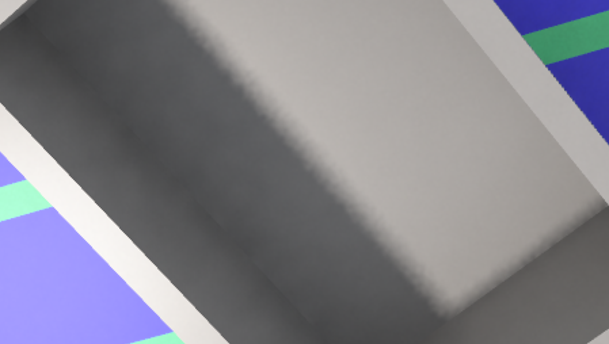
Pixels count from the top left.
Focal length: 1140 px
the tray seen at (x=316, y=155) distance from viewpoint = 10 in
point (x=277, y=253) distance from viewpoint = 11 in
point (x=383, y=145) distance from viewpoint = 10 in
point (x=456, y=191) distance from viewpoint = 10 in
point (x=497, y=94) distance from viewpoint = 10 in
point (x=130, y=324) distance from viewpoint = 11 in
